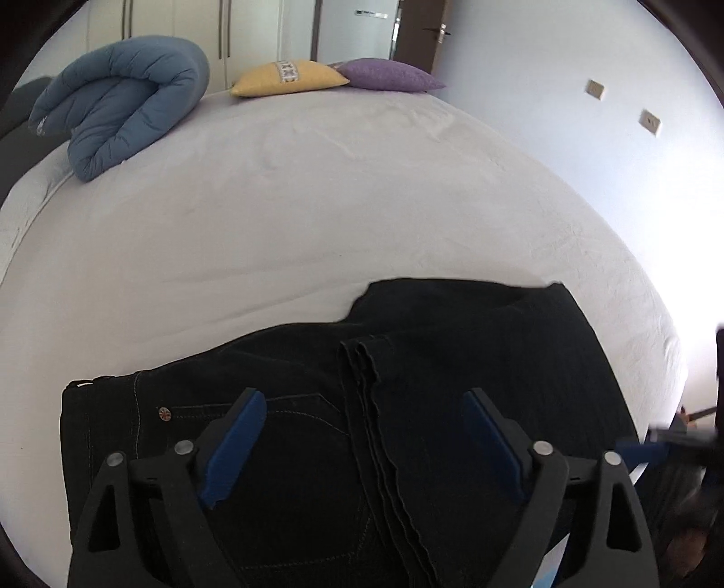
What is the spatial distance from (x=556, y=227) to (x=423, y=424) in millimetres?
398

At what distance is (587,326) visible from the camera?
0.752ft

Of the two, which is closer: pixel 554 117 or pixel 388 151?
pixel 388 151

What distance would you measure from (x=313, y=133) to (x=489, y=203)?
1.191ft

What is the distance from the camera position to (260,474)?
14.7 centimetres

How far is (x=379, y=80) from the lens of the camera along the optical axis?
790mm

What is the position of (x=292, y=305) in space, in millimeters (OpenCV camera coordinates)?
(-58, -3, 238)

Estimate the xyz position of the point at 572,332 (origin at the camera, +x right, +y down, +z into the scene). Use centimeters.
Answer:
(22.2, 2.5, 22.4)

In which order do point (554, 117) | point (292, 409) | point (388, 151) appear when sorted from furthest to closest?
point (554, 117)
point (388, 151)
point (292, 409)

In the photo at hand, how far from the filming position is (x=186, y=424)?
0.15 m

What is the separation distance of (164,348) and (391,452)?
207 mm

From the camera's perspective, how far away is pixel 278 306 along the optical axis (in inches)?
9.28

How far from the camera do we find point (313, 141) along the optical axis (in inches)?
17.59

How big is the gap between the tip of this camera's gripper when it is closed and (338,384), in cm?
6.3

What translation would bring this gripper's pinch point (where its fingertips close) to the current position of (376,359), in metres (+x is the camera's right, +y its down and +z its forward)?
(0.013, 0.002, 0.065)

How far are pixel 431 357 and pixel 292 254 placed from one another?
0.548ft

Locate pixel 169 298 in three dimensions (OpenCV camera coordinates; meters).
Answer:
(-0.189, -0.011, 0.230)

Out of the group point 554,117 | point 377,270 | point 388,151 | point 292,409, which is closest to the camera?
point 292,409

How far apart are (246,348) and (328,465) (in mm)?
105

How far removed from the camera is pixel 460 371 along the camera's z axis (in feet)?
0.65

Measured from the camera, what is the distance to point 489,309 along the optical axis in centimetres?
23.2

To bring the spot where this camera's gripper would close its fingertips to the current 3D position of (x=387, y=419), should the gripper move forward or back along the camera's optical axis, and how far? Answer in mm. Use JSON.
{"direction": "forward", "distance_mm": 45}

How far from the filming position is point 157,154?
0.45 m

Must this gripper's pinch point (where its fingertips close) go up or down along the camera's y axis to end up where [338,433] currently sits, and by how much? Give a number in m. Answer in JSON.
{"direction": "down", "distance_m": 0.048}

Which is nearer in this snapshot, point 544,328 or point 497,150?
point 544,328

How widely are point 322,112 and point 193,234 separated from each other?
511 millimetres
